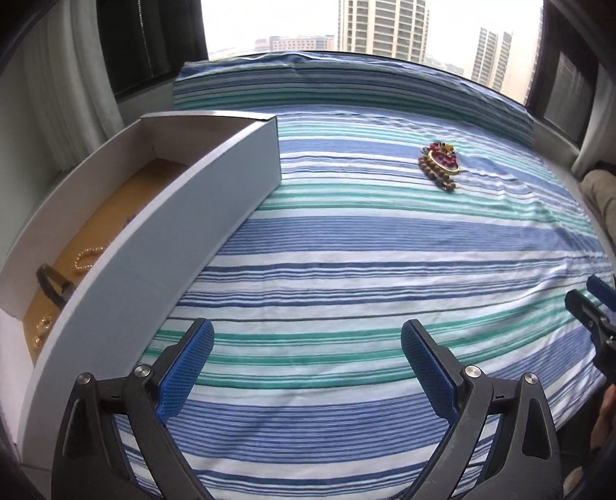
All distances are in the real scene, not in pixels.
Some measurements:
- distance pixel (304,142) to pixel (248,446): 43.0 cm
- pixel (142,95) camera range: 46.4 cm
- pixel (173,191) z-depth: 16.2 cm
